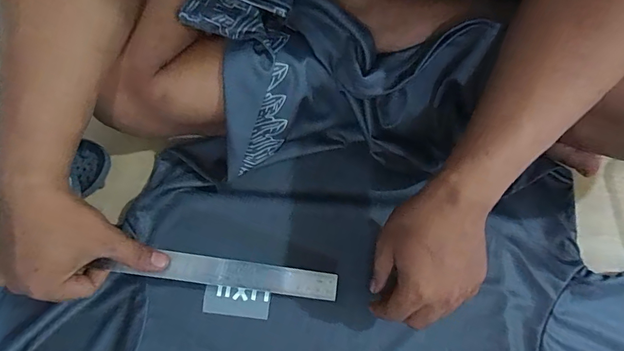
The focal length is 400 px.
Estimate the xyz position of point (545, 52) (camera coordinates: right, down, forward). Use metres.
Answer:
(0.174, -0.092, 0.298)

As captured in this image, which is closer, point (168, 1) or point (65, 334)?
point (168, 1)

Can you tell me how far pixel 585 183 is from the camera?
1.472 feet

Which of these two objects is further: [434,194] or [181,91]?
[181,91]

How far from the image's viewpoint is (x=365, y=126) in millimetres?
434

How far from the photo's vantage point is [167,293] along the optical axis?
0.422 meters

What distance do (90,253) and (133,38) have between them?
19.7 cm

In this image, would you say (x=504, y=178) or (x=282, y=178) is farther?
(x=282, y=178)

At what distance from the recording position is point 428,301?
32.8cm

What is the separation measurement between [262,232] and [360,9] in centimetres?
26.6

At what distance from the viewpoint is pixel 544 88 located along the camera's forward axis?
0.297 meters

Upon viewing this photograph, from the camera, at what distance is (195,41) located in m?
0.394

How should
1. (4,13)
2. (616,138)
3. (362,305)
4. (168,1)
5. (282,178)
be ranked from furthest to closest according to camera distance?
1. (282,178)
2. (362,305)
3. (168,1)
4. (616,138)
5. (4,13)

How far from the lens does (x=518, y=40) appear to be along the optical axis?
317 millimetres

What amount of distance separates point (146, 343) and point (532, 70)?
431 millimetres

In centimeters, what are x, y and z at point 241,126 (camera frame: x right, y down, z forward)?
(-7.0, -4.9, 39.8)

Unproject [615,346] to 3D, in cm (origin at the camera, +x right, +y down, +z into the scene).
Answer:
(30.2, 17.0, 39.6)

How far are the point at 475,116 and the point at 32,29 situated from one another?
350 mm

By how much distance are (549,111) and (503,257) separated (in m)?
0.182

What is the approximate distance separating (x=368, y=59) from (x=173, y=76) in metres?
0.191

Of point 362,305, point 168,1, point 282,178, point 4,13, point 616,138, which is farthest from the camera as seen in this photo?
point 282,178

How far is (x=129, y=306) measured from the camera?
0.422 metres

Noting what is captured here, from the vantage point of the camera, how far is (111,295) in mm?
430
